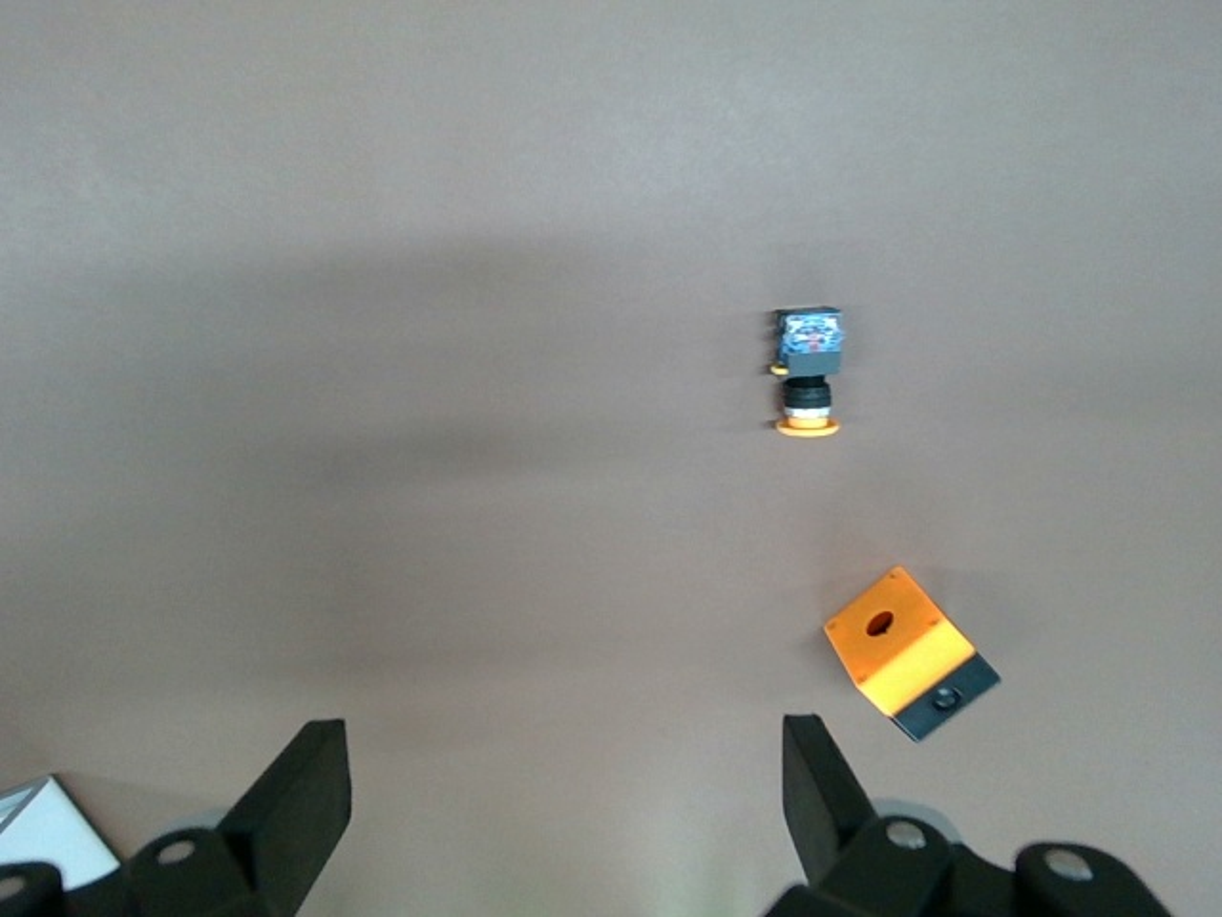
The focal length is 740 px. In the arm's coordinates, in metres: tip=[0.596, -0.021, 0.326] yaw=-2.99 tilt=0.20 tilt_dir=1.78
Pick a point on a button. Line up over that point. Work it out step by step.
Button: at (810, 371)
Going straight down, the gripper lands at: (585, 394)
Gap right in the image: about 0.137 m
Gap up in the image: about 0.017 m
Image right, in the arm's axes = (cos(yaw), sin(yaw)) = (cos(-2.99), sin(-2.99)) = (-0.989, -0.151)
Image up, in the arm's axes = (-sin(yaw), cos(yaw)) = (0.151, -0.989)
Move = gap right * image right + gap up * image up = 0.137 * (-0.989, -0.151) + 0.017 * (0.151, -0.989) = (-0.133, -0.038) m
New position = tip + move = (0.596, -0.021) + (-0.133, -0.038) = (0.463, -0.059) m
Distance to move = sqrt((-0.133)^2 + (-0.038)^2) = 0.138 m
Lined up before moving (within 0.02 m)? 0.138 >= 0.02, so no
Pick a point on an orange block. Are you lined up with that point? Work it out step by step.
Orange block: at (898, 640)
Going straight down, the gripper lands at: (585, 394)
Gap right in the image: about 0.197 m
Gap up in the image: about -0.153 m
Image right, in the arm's axes = (cos(yaw), sin(yaw)) = (cos(-2.99), sin(-2.99)) = (-0.989, -0.151)
Image up, in the arm's axes = (-sin(yaw), cos(yaw)) = (0.151, -0.989)
Move = gap right * image right + gap up * image up = 0.197 * (-0.989, -0.151) + (-0.153) * (0.151, -0.989) = (-0.218, 0.122) m
New position = tip + move = (0.596, -0.021) + (-0.218, 0.122) = (0.378, 0.101) m
Distance to move = sqrt((-0.218)^2 + 0.122^2) = 0.250 m
Lined up (within 0.02 m)? 0.250 >= 0.02, so no
